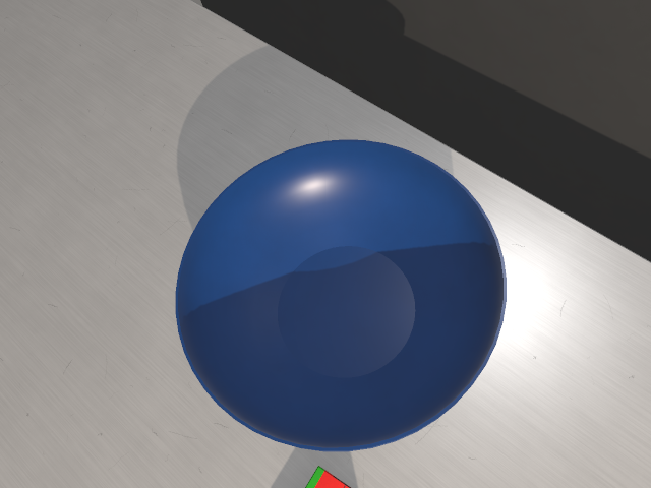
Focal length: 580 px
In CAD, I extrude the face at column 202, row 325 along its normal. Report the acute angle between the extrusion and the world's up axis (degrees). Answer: approximately 58°
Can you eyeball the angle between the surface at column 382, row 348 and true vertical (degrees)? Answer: approximately 90°
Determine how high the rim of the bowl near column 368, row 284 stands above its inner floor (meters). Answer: approximately 0.068 metres
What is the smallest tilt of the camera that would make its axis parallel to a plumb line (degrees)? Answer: approximately 27°
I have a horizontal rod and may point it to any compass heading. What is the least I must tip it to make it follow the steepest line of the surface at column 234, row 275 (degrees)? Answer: approximately 42°
